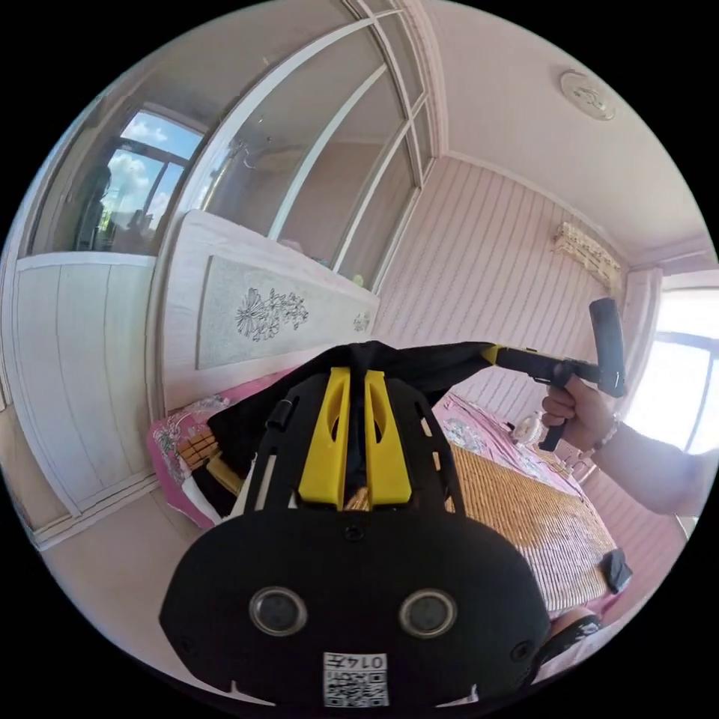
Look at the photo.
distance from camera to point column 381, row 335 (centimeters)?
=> Depth: 222.2 centimeters.
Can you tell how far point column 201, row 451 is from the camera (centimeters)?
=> Maybe 40.0 centimeters.
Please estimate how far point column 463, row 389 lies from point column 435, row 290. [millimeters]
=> About 1066 millimeters.
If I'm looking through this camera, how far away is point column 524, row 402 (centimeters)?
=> Looks like 187.3 centimeters.
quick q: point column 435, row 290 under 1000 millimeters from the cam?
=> Nope
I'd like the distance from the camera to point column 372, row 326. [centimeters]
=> Looks like 217.1 centimeters.
